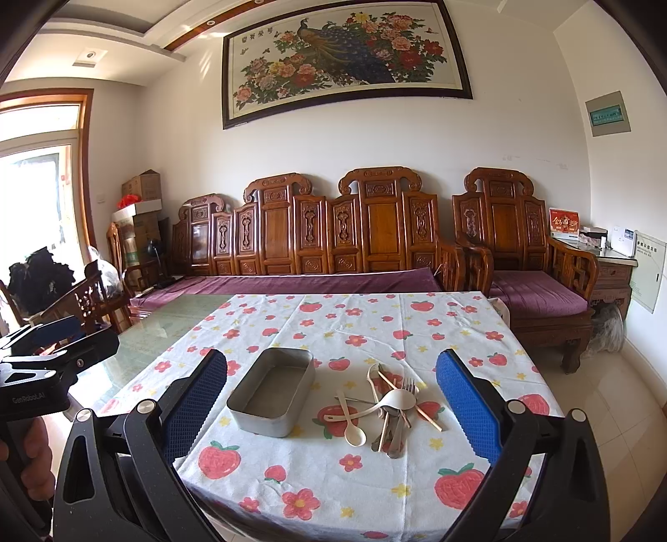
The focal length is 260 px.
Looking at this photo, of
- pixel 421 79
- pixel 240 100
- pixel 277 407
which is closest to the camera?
pixel 277 407

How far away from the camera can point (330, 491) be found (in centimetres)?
27.7

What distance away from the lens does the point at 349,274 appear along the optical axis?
1.53 meters

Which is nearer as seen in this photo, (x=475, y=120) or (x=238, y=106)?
(x=475, y=120)

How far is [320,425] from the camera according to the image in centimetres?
40.9

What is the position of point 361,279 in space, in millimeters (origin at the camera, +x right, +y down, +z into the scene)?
(163, -8, 1439)

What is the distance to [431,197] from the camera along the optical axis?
1434 mm

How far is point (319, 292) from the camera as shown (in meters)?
1.32

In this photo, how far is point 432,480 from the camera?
268 mm

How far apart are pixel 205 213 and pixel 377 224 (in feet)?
4.40

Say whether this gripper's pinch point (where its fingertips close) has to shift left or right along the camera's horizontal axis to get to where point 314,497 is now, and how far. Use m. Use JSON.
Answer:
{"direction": "left", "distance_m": 0.027}

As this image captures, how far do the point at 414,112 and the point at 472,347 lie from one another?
147.0cm

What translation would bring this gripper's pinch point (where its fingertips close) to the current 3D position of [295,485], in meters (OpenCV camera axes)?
(-0.055, 0.265, 0.158)

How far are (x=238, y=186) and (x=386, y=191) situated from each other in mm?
1079

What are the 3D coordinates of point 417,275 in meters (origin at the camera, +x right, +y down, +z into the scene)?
(0.477, -0.031, 1.391)

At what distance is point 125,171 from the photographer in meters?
1.94

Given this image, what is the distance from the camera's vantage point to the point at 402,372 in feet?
1.72

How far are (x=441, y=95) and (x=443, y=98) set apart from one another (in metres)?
0.03

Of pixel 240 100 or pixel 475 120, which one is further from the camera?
pixel 240 100

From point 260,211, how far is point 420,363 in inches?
60.23

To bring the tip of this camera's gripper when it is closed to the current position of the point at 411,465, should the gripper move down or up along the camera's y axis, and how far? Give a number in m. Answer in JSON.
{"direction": "down", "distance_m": 0.243}

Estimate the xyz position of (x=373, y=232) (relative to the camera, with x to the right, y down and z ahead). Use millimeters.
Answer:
(256, -301, 1549)

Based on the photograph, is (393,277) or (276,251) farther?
(276,251)

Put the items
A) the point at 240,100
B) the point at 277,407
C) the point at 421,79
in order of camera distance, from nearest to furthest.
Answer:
the point at 277,407
the point at 421,79
the point at 240,100

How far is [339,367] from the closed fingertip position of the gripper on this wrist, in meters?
0.47

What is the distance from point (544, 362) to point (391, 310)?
31.92 inches

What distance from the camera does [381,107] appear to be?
4.469 feet
